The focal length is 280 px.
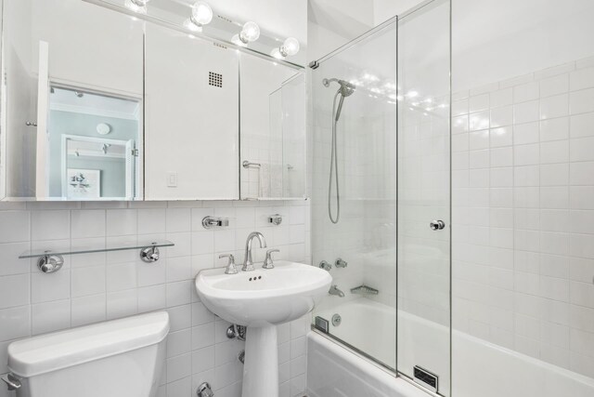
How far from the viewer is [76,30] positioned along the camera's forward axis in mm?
1021

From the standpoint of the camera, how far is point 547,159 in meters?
1.48

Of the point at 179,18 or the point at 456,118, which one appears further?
the point at 456,118

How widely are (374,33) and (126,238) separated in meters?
1.52

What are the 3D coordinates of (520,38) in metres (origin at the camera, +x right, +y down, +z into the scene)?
(1.25, -0.90, 1.56)

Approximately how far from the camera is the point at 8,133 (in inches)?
35.2

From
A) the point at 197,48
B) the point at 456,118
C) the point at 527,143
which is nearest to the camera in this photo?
the point at 197,48

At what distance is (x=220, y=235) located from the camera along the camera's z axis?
52.6 inches

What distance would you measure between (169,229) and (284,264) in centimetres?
60

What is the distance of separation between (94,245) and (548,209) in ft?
7.01

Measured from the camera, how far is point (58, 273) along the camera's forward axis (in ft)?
3.22

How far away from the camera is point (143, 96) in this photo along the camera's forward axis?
1139 mm

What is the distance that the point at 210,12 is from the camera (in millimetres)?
1209

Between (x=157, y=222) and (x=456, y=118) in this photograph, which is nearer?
(x=157, y=222)

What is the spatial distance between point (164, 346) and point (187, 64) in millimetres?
1180

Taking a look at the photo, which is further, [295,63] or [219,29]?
[295,63]

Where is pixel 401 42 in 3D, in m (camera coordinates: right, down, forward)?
(0.49, -0.73, 1.30)

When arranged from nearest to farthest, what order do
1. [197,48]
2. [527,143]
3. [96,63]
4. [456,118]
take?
[96,63]
[197,48]
[527,143]
[456,118]

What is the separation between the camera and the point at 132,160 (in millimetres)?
1104

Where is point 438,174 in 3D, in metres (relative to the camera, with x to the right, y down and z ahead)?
(0.61, -0.10, 1.20)

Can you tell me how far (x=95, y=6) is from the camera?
105 cm

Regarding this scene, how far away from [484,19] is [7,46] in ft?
7.54

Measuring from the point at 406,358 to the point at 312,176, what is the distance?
3.53 feet
